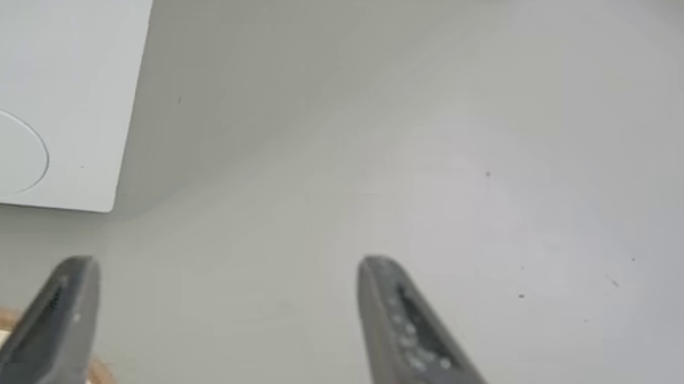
closest to lens, the point at (49, 183) or the point at (342, 278) ... the point at (49, 183)
sensor-to-point at (21, 94) distance ... 42 centimetres
the point at (49, 183) to the point at (21, 94) straight line ... 9 centimetres
true distance the point at (342, 278) to the point at (93, 64) ... 34 centimetres
the point at (16, 150) behind the point at (115, 5) (depth) ... 7 centimetres
the point at (93, 64) observed depth ... 41 centimetres
sensor-to-point at (25, 191) distance ... 49 centimetres
